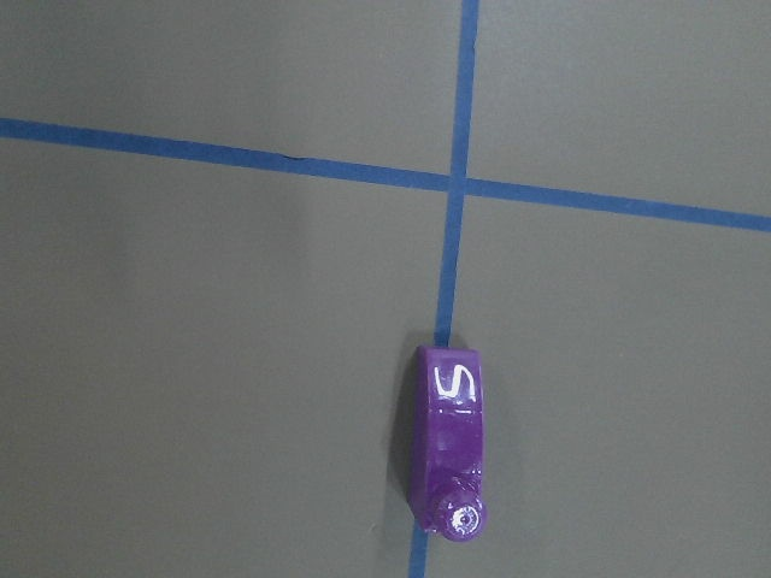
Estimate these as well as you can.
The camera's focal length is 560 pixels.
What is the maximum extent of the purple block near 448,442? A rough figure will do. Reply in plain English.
0.10 meters end to end.
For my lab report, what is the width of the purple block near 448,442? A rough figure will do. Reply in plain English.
Just about 0.04 meters.
